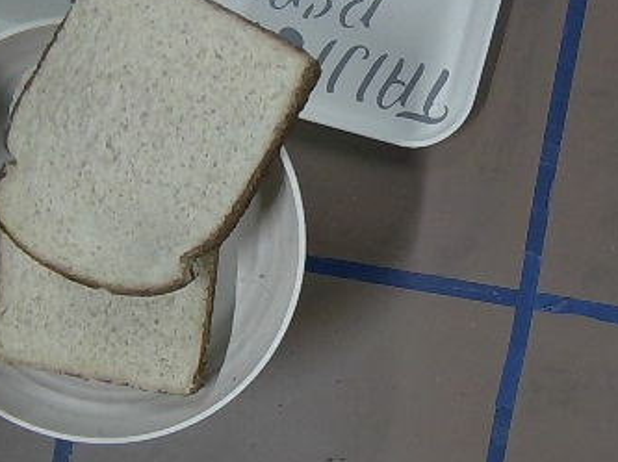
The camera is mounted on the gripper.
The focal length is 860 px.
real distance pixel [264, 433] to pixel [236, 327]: 8.2 cm
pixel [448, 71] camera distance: 47.1 cm
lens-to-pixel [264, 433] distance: 49.9 cm
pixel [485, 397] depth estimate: 47.9 cm
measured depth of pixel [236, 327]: 45.1 cm
